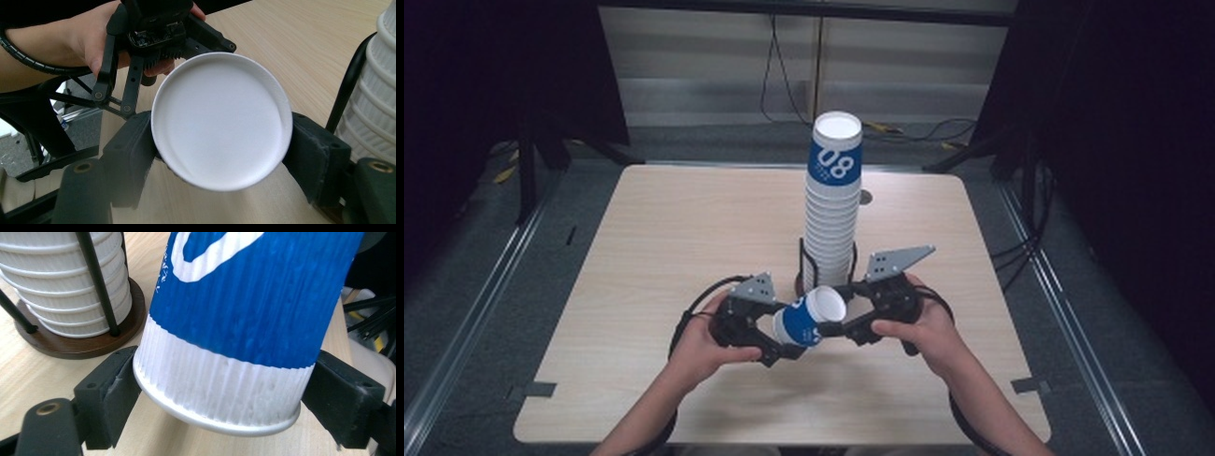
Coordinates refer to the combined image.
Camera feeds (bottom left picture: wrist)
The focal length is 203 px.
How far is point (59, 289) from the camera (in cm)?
12.5
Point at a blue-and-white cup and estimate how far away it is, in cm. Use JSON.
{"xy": [243, 325], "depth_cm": 5.5}
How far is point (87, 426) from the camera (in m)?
0.063
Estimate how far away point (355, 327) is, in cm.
109.4
